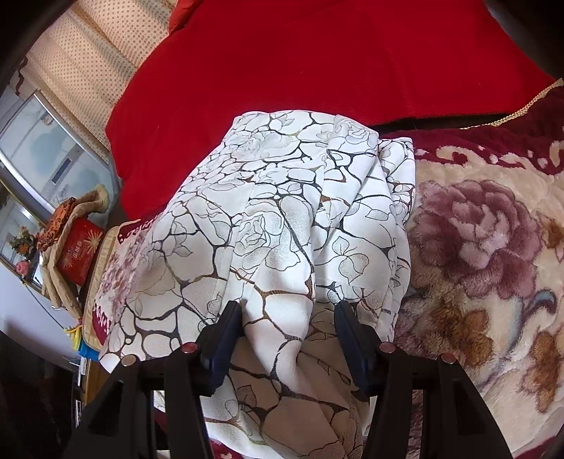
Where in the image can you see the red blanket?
[317, 64]

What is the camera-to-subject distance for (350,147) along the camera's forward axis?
6.15 inches

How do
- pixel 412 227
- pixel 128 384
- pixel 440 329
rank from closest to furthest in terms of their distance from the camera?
1. pixel 128 384
2. pixel 440 329
3. pixel 412 227

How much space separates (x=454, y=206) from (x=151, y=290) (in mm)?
255

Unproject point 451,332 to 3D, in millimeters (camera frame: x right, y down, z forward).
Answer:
(114, 58, 107)

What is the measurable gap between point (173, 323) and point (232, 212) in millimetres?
85

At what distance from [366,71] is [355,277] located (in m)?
0.326

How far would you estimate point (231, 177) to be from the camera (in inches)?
6.94

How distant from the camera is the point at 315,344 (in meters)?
0.103

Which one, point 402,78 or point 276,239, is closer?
point 276,239

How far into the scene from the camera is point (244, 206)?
0.148 m

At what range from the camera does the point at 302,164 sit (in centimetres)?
16.1

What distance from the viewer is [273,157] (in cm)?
17.6

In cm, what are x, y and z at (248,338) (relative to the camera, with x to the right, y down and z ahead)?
(-1.8, 4.6, 10.1)

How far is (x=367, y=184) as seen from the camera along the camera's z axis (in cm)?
15.0

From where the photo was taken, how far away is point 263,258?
11.9 centimetres

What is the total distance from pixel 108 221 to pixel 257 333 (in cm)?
119.2

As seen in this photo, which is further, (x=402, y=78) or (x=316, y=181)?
(x=402, y=78)
